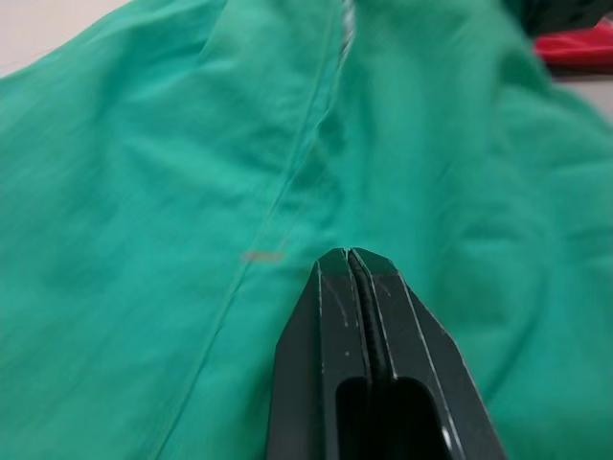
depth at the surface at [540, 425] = 73 millimeters
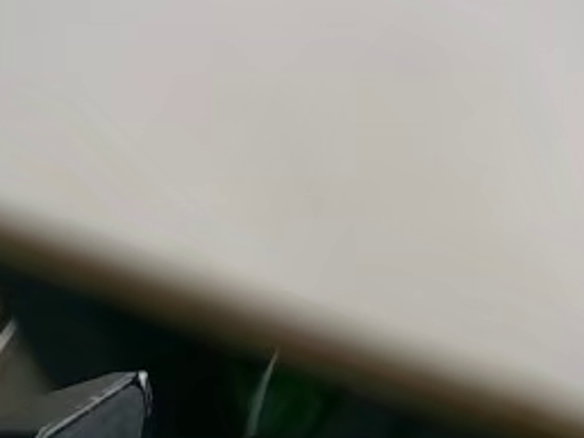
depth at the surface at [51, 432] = 76 millimeters
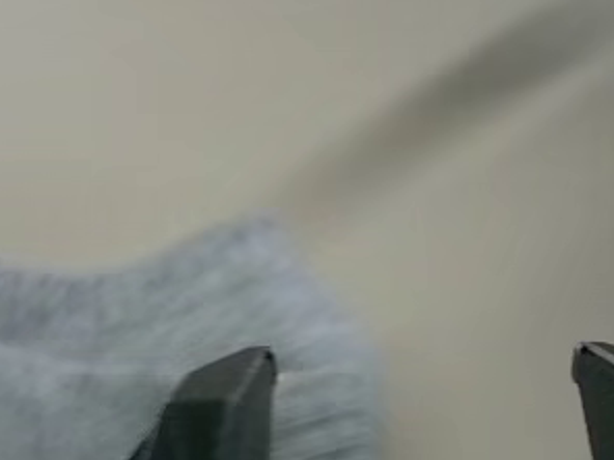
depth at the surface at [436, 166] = 182 millimeters
